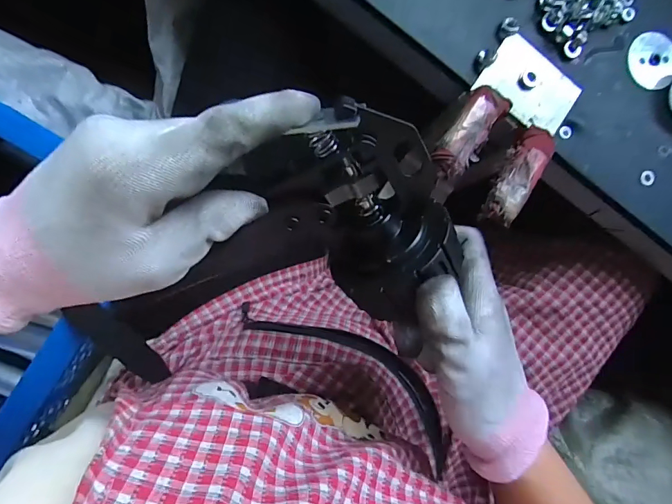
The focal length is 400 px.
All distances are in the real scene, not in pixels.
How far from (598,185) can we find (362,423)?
259 mm

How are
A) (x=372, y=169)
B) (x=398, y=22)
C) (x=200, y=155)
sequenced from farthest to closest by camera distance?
(x=398, y=22), (x=372, y=169), (x=200, y=155)

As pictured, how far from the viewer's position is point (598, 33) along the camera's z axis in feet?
1.050

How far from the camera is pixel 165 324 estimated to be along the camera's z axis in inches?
14.25

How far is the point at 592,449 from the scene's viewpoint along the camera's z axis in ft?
1.483

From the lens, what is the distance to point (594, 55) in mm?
320

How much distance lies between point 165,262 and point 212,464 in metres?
0.087

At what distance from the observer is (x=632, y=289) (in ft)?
1.256

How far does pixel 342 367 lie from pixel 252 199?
181 mm

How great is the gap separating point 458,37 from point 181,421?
0.311m

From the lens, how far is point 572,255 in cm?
39.2

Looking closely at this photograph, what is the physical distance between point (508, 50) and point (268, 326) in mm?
283

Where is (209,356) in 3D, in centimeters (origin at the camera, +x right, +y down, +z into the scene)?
(-9.9, 8.2, 31.8)

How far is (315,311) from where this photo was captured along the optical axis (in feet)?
1.286

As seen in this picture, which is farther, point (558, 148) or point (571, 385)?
point (571, 385)

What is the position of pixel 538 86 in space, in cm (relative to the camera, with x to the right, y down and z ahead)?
(15.6, -12.7, 30.6)

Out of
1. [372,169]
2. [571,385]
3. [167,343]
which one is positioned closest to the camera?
[372,169]

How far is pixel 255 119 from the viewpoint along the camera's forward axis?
15.6cm

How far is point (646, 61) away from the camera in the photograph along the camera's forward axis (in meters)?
0.327

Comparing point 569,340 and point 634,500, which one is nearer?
point 569,340

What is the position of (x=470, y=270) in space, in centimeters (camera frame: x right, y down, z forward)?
(7.6, 1.0, 22.4)

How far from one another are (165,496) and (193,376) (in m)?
0.091

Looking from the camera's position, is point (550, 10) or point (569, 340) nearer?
point (550, 10)
